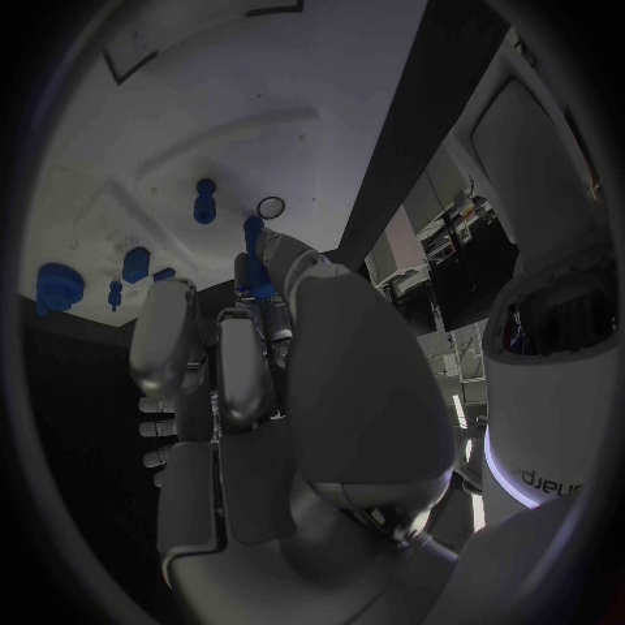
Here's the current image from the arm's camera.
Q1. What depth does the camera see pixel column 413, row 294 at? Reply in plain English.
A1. 152.2 centimetres, roughly.

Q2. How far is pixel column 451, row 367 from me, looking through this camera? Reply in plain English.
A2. Somewhere near 231.1 centimetres.

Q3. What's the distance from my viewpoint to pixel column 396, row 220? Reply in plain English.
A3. About 135.4 centimetres from the camera.

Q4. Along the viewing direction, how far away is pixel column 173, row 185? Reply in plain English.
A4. Close to 7.7 centimetres.

